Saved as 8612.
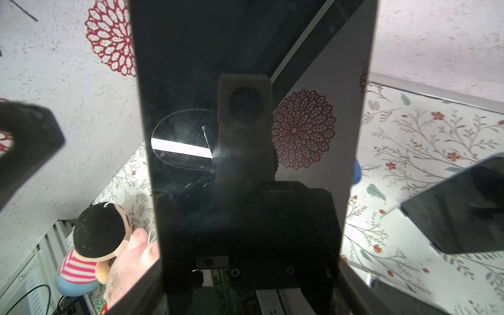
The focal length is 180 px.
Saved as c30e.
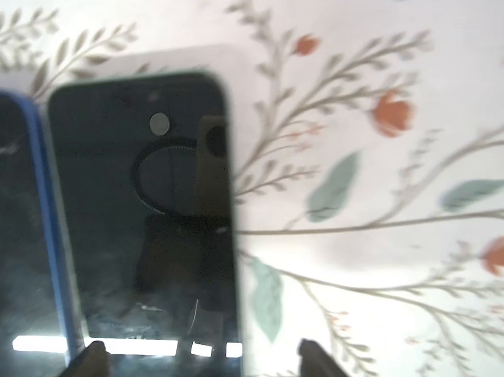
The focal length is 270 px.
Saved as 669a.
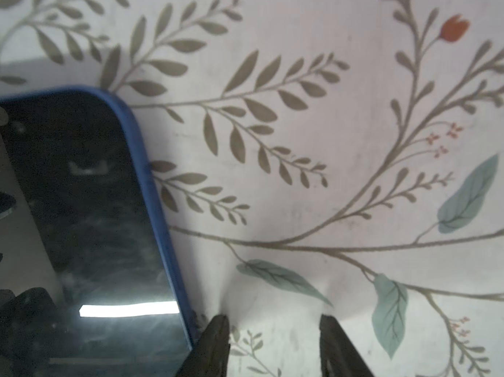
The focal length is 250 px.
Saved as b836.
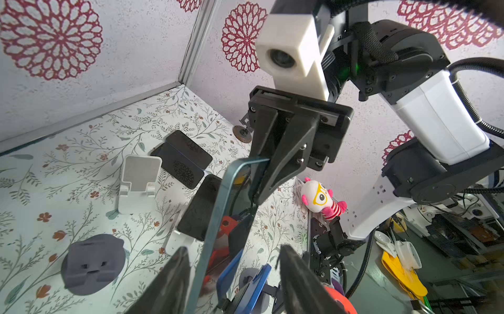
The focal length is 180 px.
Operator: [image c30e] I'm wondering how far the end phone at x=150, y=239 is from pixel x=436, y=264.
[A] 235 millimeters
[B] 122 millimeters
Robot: B
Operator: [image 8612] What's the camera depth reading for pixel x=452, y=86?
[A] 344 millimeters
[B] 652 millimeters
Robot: A
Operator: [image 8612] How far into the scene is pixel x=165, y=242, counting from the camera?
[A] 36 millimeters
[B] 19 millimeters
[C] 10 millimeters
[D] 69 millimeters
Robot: D
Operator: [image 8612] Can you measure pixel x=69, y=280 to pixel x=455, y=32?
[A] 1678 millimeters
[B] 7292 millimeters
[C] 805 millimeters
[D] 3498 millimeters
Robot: C
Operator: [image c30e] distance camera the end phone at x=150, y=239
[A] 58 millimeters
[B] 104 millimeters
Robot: B
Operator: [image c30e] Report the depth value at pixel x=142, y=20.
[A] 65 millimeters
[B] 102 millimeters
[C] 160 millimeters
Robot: B
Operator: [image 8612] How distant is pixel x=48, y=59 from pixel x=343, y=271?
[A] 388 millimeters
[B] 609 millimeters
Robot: B
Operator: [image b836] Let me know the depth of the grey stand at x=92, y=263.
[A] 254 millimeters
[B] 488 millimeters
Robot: A
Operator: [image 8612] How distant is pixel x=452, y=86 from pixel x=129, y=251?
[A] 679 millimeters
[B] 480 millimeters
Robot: A
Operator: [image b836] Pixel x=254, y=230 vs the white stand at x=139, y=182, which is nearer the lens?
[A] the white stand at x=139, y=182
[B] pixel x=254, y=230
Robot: A
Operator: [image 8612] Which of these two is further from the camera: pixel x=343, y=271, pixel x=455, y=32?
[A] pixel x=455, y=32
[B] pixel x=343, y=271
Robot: A
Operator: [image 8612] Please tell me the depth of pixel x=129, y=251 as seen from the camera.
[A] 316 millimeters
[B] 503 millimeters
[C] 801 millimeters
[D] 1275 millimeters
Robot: A
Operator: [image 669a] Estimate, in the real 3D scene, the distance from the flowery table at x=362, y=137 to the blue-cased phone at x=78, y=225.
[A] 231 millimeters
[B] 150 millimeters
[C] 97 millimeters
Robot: C
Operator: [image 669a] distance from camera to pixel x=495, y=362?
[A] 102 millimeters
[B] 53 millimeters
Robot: A
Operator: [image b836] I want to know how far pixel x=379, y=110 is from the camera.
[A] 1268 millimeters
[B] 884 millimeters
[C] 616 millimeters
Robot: C
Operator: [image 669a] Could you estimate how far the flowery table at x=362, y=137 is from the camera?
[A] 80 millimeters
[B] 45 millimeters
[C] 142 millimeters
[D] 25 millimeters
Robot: A
